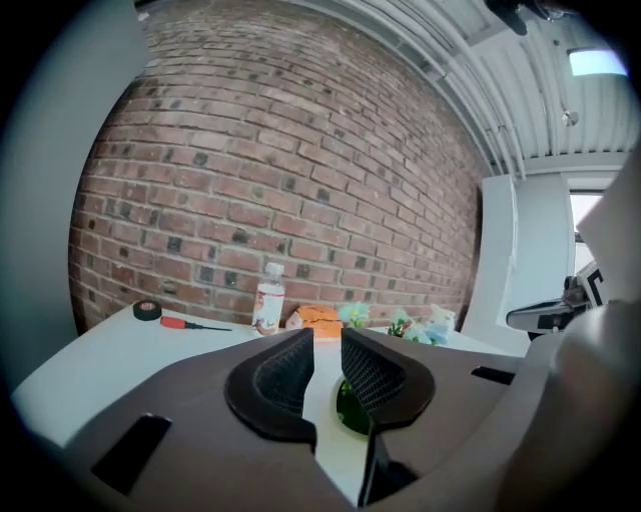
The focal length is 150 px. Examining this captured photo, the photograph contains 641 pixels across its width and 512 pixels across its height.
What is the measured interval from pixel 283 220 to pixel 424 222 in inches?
24.59

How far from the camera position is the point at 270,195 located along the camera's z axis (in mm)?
383

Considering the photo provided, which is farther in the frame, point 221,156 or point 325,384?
point 221,156

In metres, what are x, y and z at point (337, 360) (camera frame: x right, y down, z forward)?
(0.032, 0.245, 0.312)

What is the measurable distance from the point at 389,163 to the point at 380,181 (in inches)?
4.09

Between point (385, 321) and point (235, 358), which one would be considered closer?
point (235, 358)

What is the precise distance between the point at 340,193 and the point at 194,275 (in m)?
0.48

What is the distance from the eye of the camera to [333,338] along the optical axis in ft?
1.24

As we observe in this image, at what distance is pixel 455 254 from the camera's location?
788mm

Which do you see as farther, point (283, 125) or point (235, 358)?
point (283, 125)

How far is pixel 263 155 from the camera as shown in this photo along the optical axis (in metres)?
0.36

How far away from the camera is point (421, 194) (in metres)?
0.60

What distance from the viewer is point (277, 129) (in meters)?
0.36

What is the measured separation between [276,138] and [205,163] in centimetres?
21.0

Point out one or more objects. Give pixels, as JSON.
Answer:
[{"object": "flowers", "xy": [416, 325]}]

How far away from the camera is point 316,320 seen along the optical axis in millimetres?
377

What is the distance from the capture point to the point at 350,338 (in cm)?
8.7

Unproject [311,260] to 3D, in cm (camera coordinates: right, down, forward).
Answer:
(-3.4, 1.4, 44.6)
